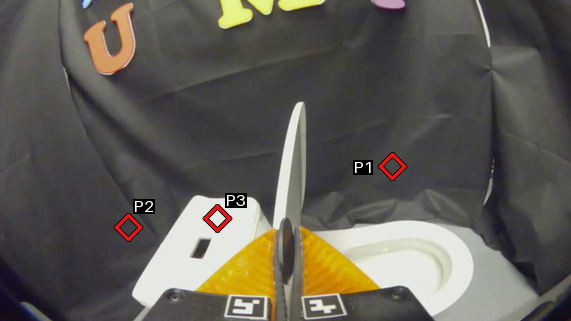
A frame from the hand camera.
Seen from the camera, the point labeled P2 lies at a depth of 108.1 cm.
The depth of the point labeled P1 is 104.8 cm.
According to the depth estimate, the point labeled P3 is 50.2 cm from the camera.
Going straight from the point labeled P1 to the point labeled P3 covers 86.8 cm.
